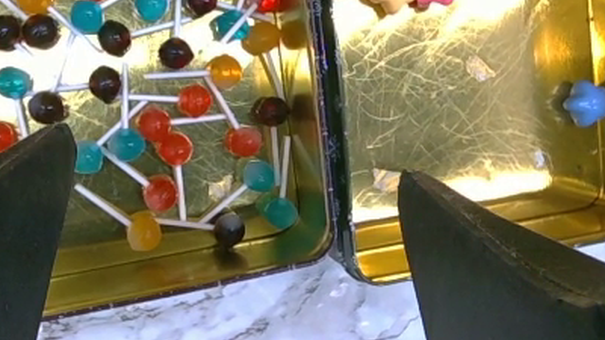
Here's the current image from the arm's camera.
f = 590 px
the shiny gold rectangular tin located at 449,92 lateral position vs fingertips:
4 inches to the right.
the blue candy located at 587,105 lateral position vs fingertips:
7 inches to the right.
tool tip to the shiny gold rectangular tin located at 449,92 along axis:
5 inches.
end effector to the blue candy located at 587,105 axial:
5 inches.
